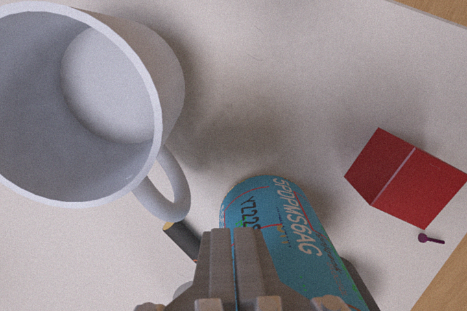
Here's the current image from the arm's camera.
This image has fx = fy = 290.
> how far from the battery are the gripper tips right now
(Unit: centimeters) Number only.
11.1
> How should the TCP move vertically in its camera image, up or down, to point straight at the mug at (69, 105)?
up
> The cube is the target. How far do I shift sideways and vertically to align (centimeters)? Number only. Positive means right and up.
(10.0, 0.0)
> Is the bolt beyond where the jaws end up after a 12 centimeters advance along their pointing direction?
nope
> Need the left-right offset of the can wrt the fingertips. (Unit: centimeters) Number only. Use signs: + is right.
2.9
